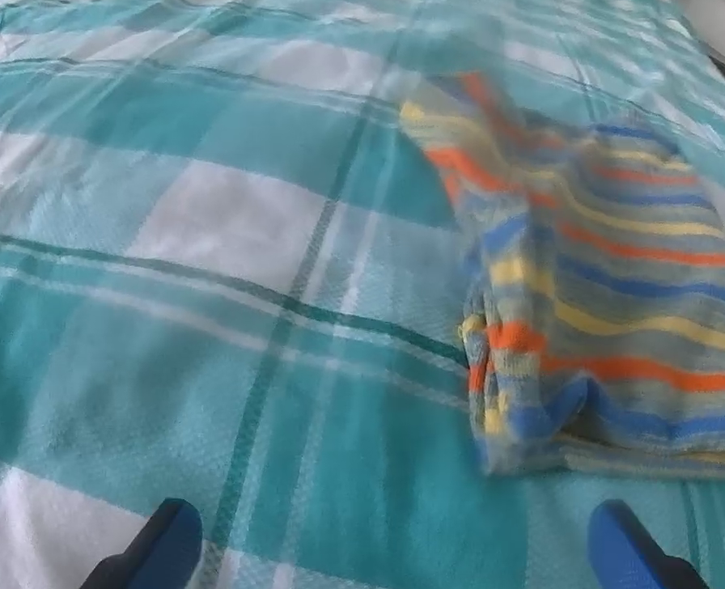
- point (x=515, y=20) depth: 56.7 cm
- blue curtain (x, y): Can't see any blue curtain
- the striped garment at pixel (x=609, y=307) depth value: 19.3 cm
